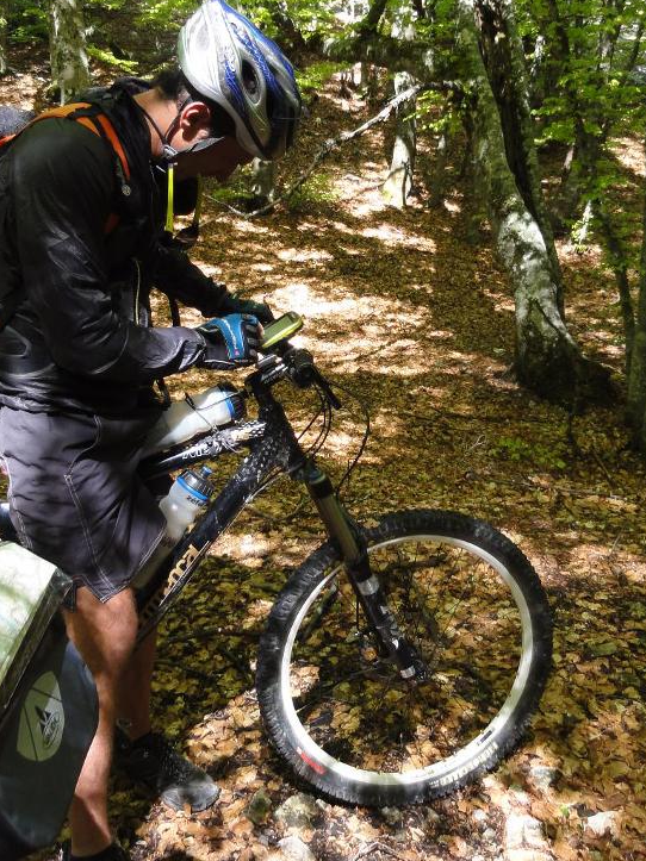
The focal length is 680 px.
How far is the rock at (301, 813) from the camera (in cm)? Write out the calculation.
Endpoints: (274, 811), (322, 811)
Physical size ≈ 19.3 cm
Size in pixels = 322 - 274 = 48 px
Depth = focal length · physical size / size in pixels = 680 · 19.3 / 48 = 273.4 cm
